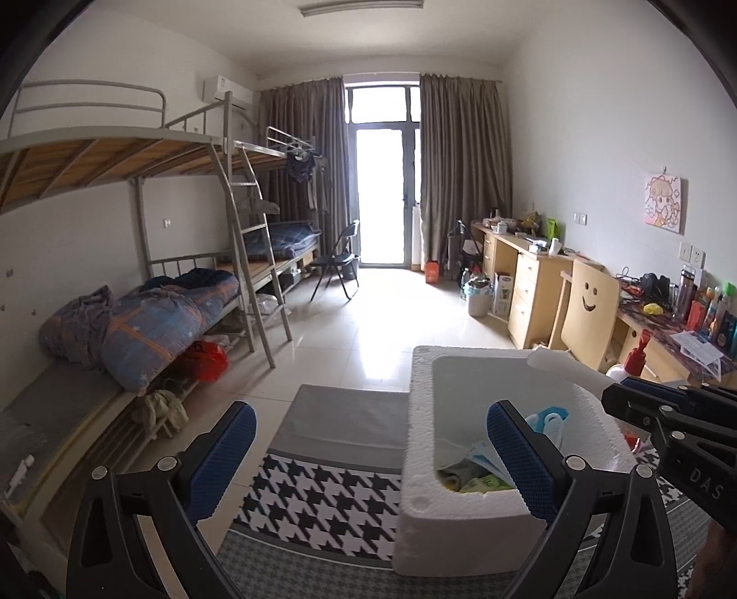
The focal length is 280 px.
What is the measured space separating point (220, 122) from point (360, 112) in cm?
175.6

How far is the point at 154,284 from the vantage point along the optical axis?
1612 millimetres

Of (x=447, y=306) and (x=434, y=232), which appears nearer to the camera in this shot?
(x=447, y=306)

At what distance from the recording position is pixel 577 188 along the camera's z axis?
158.1cm

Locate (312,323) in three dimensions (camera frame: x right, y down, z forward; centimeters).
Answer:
(-47.9, 1.6, 233.1)

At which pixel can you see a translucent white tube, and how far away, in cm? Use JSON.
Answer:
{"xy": [562, 364], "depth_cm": 14.7}

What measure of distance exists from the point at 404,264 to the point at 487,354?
141.04 inches

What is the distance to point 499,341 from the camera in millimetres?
2011

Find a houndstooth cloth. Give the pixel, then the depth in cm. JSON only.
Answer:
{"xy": [323, 502], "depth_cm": 26.6}

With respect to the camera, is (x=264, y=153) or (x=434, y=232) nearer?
(x=264, y=153)

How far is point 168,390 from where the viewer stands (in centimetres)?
122.0

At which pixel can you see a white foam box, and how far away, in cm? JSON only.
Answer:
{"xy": [419, 415], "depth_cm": 18.6}

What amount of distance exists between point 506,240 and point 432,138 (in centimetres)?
184.5

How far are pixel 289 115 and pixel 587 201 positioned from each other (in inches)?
135.92

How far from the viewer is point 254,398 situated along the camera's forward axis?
1.46 meters

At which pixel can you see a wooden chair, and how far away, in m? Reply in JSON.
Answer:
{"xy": [590, 309], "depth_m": 0.913}

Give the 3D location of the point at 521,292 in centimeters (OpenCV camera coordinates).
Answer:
(104.5, -20.1, 177.0)

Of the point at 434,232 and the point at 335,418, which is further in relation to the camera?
the point at 434,232

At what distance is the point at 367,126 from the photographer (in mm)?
2996

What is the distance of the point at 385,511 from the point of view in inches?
10.07

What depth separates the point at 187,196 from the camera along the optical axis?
2.11m
